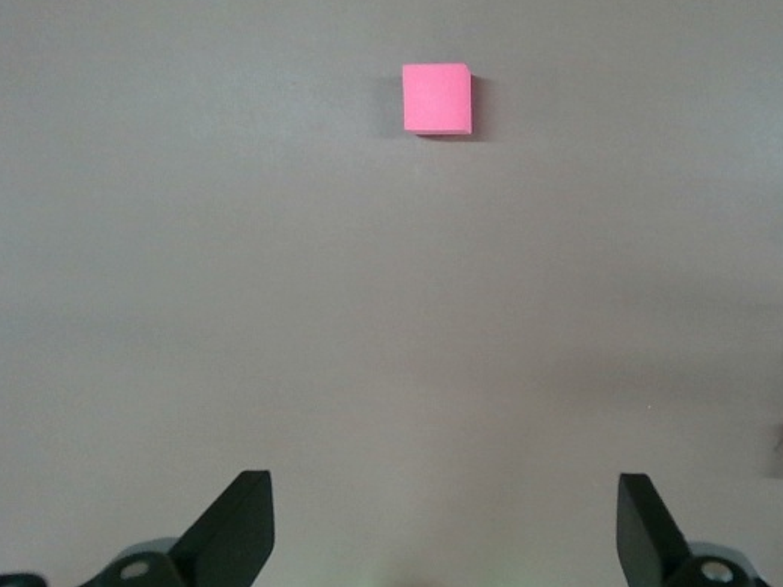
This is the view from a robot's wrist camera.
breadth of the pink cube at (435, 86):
6.1 centimeters
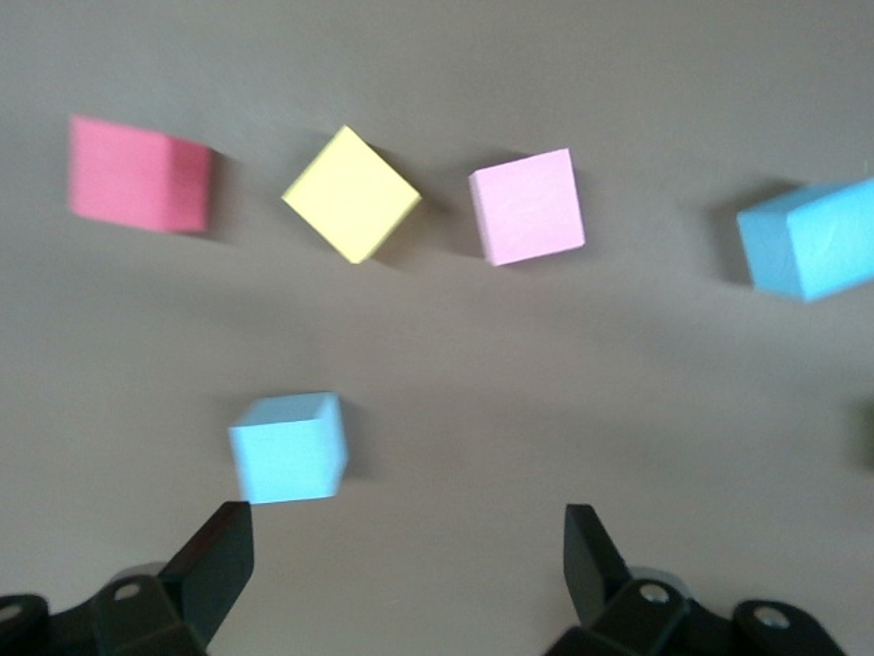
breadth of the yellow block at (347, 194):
6.4 centimeters
